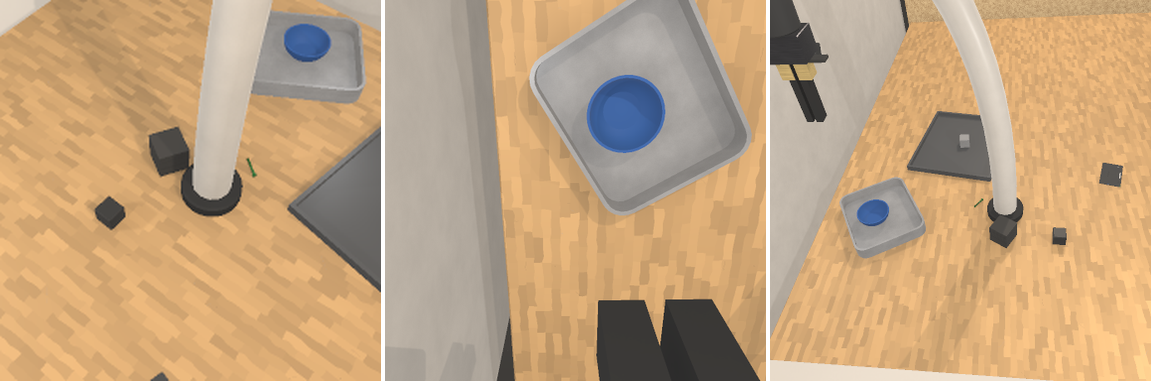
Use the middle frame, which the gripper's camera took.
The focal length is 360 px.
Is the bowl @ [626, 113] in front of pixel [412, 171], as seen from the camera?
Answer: No.
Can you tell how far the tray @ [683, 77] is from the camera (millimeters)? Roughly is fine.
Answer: 394mm.
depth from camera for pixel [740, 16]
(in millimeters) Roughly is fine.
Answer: 376mm.
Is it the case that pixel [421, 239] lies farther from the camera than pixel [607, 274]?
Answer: No.
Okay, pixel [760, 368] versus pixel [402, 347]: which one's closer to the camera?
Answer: Pixel [402, 347].
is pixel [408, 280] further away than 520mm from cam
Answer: No.
